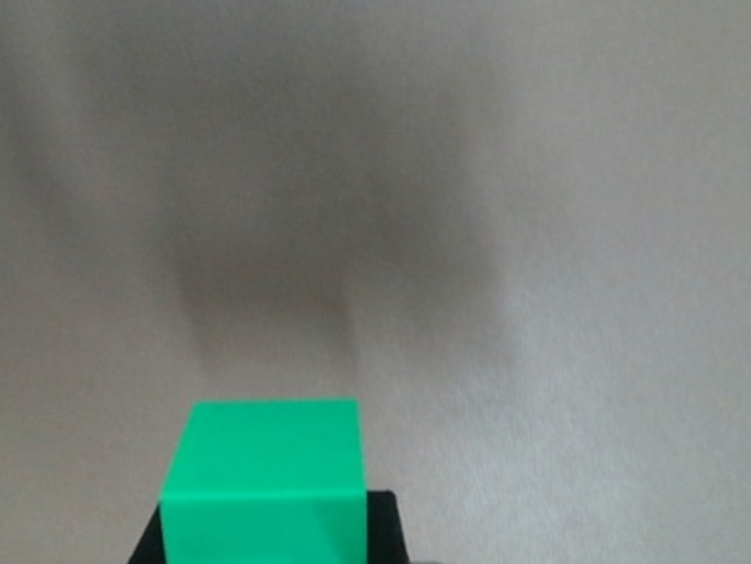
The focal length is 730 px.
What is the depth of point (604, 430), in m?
0.223
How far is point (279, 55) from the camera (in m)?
0.227
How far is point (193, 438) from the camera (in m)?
0.141
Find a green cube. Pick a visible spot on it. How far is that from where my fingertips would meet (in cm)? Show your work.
Where the fingertips would meet: at (277, 530), depth ≈ 16.4 cm
Green cube: at (265, 496), depth ≈ 12.1 cm
Ahead = object depth - fingertip depth = 12.1 - 16.4 = -4.3 cm
Right of the fingertips ≈ 0.1 cm
Down from the fingertips ≈ -2.1 cm
Straight-line distance = √(ahead² + right² + down²) = √((-4.3)² + 0.1² + (-2.1)²) = 4.8 cm
